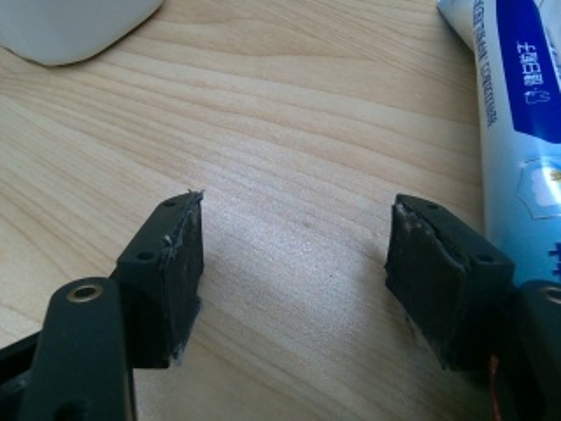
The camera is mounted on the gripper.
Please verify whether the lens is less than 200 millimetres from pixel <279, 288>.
Yep.
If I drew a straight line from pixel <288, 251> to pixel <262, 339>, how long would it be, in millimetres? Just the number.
26
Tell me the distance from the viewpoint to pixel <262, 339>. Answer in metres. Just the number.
0.098
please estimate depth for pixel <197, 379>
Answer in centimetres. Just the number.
9.3
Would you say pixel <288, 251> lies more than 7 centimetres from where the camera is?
Yep.
